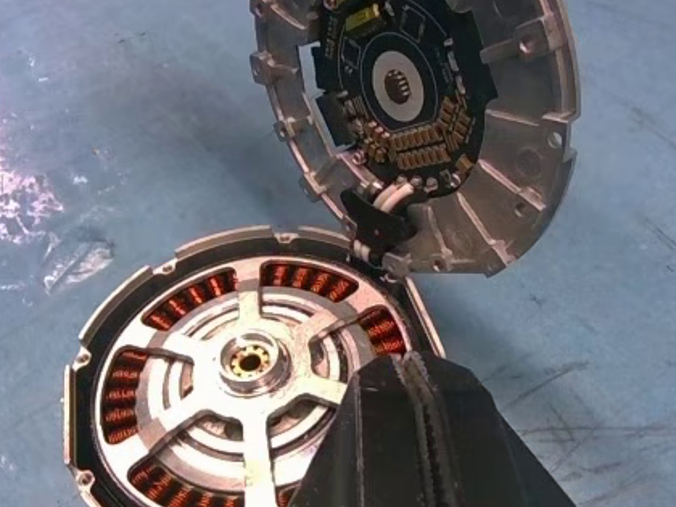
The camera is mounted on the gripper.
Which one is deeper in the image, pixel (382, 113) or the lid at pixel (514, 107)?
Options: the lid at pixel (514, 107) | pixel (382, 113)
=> pixel (382, 113)
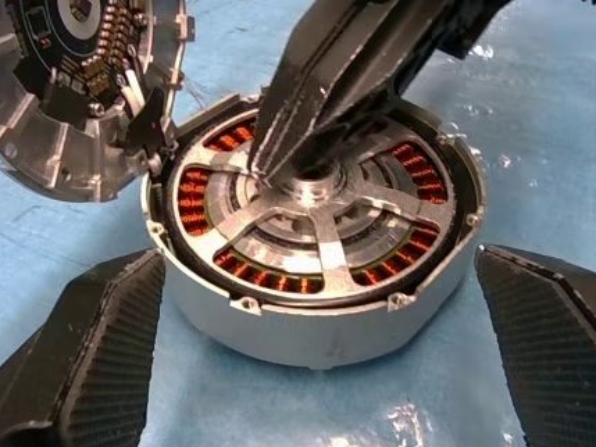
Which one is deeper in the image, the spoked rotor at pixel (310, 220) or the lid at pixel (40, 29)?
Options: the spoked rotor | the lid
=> the spoked rotor
